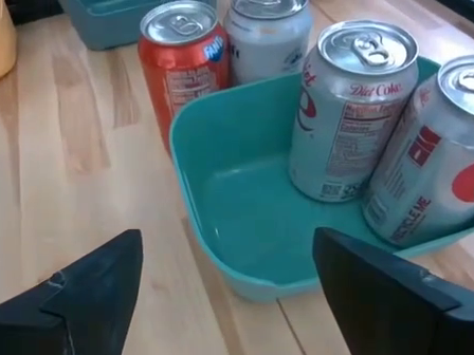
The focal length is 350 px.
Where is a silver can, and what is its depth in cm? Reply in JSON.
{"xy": [269, 37], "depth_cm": 23.3}
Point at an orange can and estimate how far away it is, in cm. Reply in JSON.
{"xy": [182, 63], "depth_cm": 23.0}
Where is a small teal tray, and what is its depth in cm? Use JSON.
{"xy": [249, 227], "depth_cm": 26.8}
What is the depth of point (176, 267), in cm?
26.0
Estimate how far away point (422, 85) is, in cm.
18.3
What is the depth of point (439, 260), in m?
0.243
